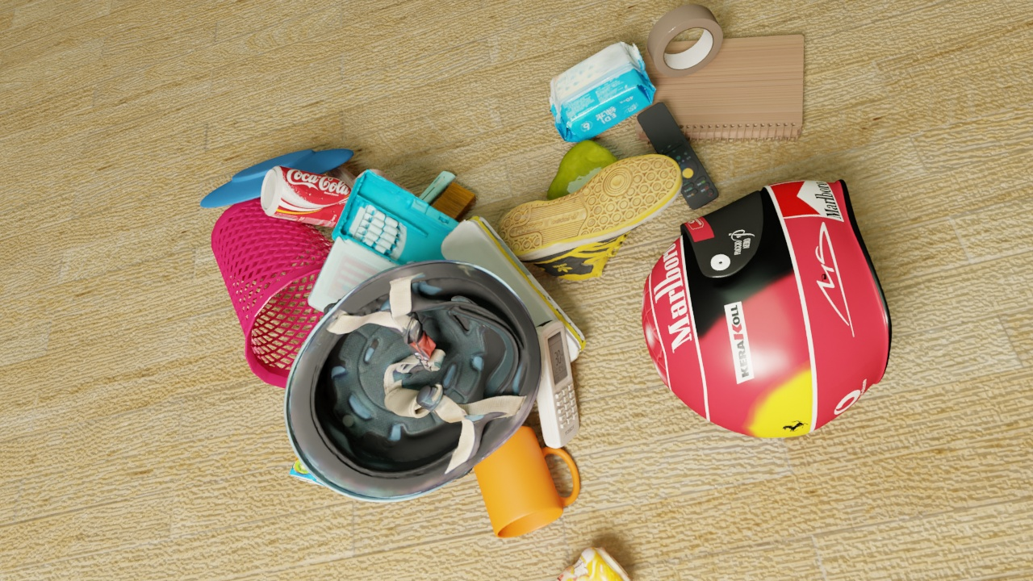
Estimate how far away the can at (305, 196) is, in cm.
94.3
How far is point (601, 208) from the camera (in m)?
0.836
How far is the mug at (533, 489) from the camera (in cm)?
81.5
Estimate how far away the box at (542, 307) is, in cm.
87.2
